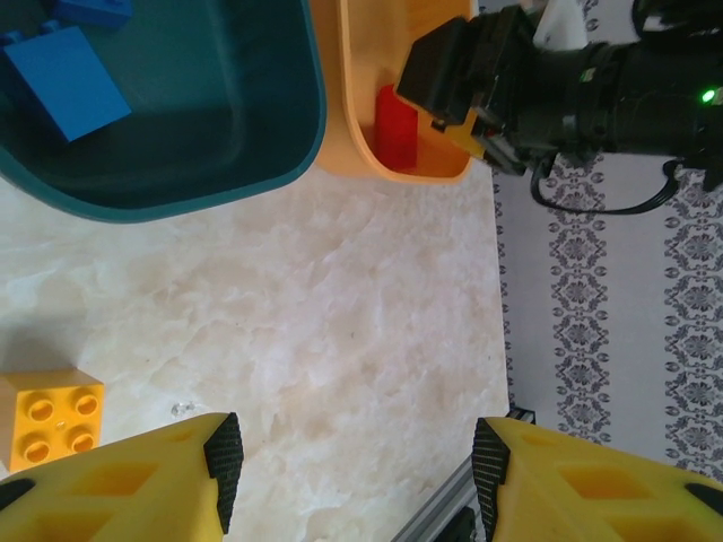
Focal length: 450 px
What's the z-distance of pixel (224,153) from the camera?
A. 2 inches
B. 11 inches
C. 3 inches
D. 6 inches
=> B.
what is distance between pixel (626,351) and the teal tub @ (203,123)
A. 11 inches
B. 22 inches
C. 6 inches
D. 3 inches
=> B.
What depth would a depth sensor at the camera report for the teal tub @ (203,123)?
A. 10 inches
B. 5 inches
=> A.
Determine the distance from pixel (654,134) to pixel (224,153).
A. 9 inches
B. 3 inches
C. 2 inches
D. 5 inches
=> A.
